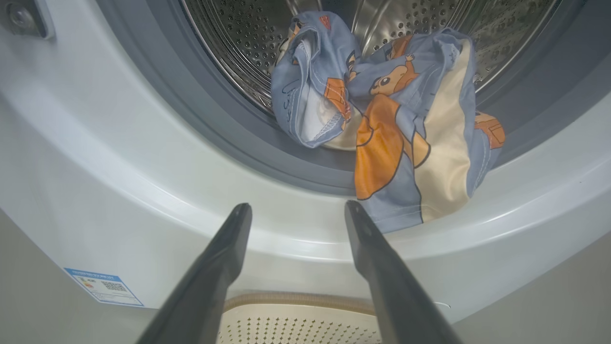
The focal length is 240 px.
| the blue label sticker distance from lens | 29.3 cm |
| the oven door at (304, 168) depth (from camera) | no oven door visible |
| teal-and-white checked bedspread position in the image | no teal-and-white checked bedspread in view |
